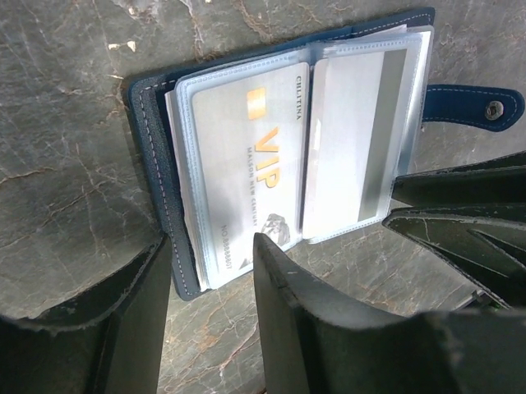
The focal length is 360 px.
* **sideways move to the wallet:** 0.136 m to the right.
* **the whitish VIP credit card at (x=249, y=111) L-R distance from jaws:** 0.015 m to the right.
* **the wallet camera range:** 0.173 m.
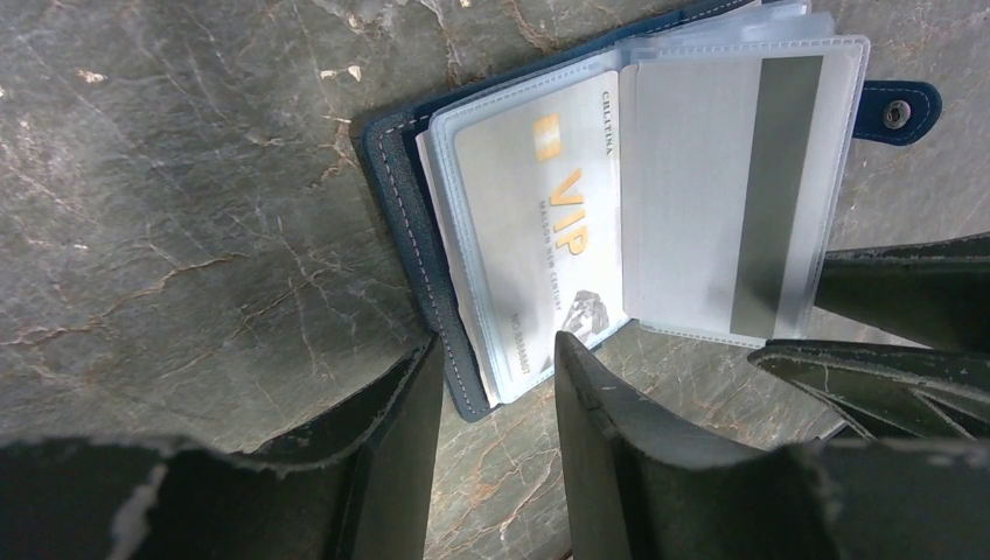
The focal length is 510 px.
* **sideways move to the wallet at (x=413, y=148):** 0.019 m to the left.
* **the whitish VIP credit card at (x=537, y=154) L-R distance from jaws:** 0.011 m to the right.
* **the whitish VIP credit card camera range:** 0.131 m.
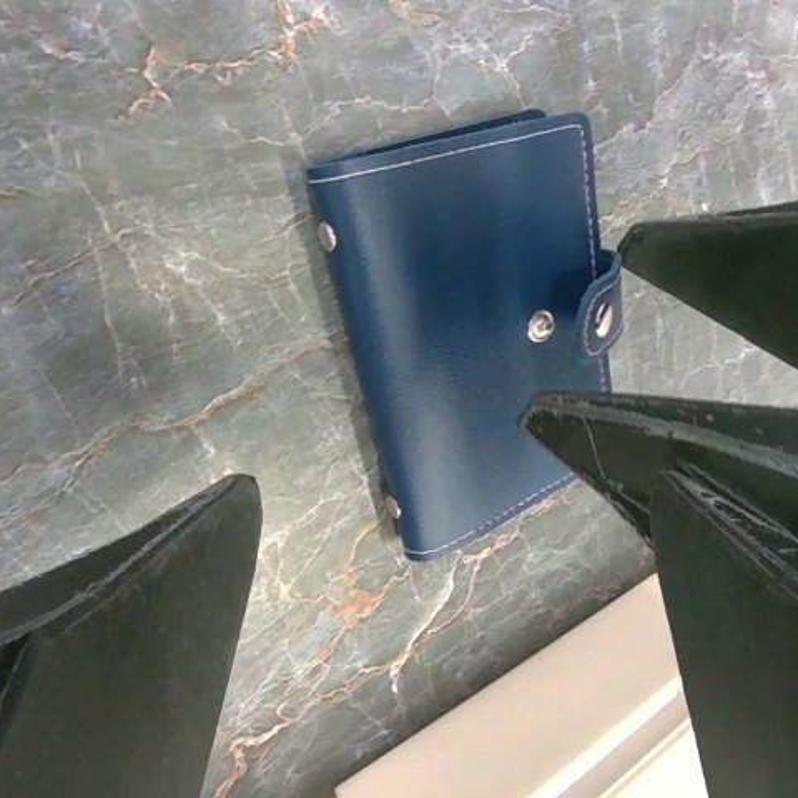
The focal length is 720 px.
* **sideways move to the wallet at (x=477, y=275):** 0.006 m to the right.
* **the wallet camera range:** 0.177 m.
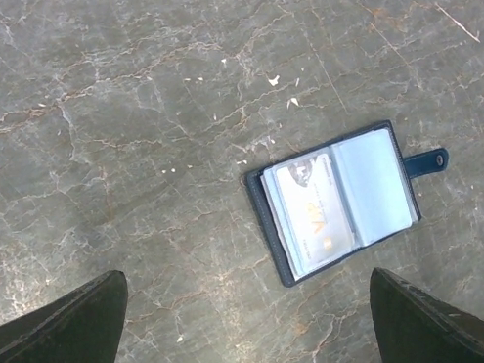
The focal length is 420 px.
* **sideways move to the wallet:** 0.074 m to the right.
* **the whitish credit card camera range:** 0.360 m.
